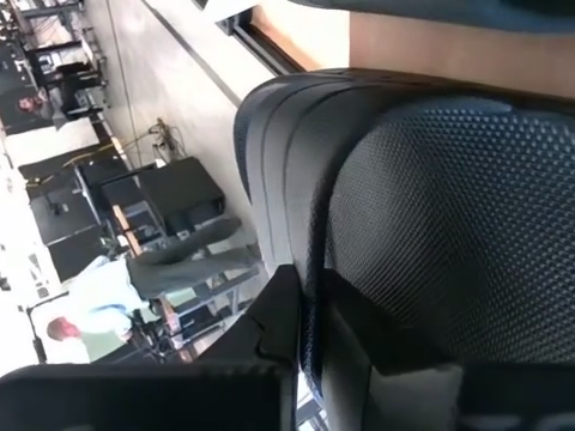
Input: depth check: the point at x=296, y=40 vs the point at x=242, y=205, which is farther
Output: point at x=242, y=205
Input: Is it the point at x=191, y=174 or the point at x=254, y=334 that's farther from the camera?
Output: point at x=191, y=174
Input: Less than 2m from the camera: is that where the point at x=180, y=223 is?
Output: nope
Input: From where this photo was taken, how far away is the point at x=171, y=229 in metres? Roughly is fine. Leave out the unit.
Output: 3.1
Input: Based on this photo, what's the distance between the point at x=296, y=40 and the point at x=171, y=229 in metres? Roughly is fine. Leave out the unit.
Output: 2.9
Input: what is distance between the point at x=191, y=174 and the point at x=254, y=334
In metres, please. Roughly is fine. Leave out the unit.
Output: 3.3
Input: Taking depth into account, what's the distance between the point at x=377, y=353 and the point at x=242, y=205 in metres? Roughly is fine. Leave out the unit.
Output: 2.9
